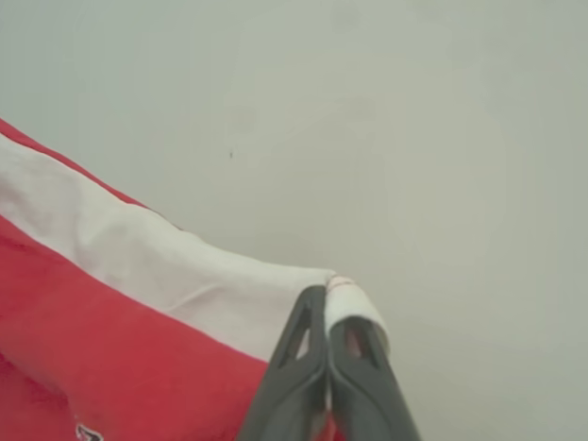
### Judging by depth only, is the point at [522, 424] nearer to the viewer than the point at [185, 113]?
Yes

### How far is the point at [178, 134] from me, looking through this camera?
About 23.6 inches

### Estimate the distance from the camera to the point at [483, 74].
About 16.8 inches

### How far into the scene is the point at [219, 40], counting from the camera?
About 22.1 inches

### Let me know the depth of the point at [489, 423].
About 16.9 inches

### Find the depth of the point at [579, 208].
About 15.1 inches

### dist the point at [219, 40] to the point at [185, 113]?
About 3.7 inches

